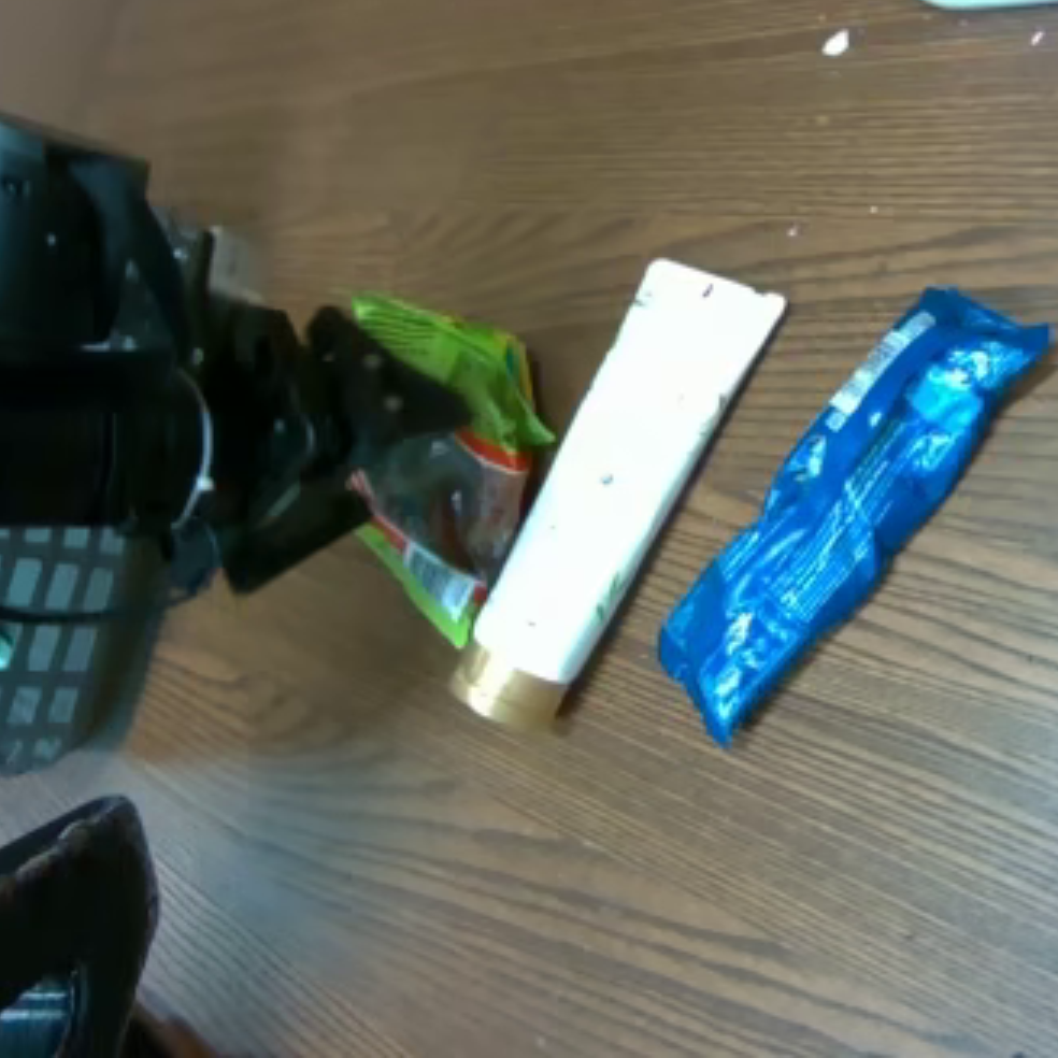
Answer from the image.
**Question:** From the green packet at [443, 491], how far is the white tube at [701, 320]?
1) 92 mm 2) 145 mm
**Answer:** 2) 145 mm

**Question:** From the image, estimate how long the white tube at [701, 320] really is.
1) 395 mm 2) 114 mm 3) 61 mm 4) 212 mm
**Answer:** 4) 212 mm

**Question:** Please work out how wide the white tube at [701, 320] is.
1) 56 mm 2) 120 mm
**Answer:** 1) 56 mm

